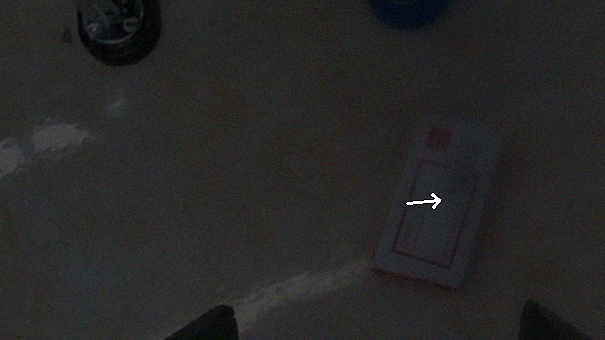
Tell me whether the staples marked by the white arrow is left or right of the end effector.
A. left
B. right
B
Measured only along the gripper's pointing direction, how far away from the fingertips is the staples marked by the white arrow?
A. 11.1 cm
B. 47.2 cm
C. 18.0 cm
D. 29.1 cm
A
